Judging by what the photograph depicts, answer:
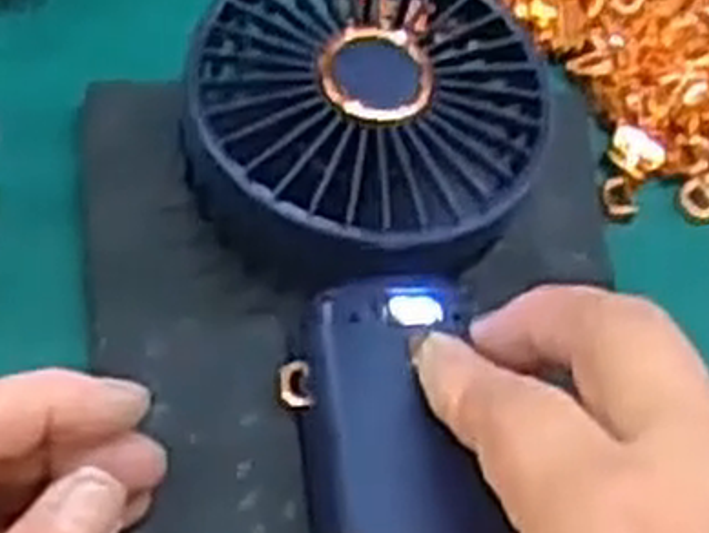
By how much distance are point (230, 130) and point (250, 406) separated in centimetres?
6.4

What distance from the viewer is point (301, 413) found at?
0.331m

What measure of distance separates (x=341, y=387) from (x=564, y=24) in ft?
0.526

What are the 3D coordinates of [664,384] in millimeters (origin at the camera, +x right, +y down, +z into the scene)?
(55, 22, 273)

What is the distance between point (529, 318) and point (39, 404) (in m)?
0.102

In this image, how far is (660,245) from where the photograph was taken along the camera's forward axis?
41.3cm

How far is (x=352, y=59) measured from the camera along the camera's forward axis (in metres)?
0.353

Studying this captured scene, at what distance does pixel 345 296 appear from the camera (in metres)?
0.334

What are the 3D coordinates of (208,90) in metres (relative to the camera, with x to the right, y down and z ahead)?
(-0.035, -0.041, 0.346)

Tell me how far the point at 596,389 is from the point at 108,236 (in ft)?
0.473

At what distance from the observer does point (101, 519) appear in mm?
282

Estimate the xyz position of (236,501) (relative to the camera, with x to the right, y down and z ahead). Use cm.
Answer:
(-2.6, 5.1, 31.8)

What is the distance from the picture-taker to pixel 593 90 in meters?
0.433

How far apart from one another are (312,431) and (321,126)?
7.1 cm

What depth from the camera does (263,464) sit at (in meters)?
0.325

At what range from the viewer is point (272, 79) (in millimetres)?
348

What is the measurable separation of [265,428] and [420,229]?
5.8 centimetres

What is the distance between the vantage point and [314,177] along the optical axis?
0.338 metres
